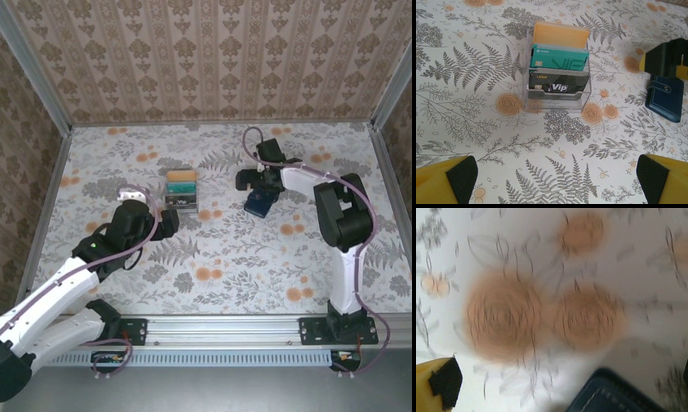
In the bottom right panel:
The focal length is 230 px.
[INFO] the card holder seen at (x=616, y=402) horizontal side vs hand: right
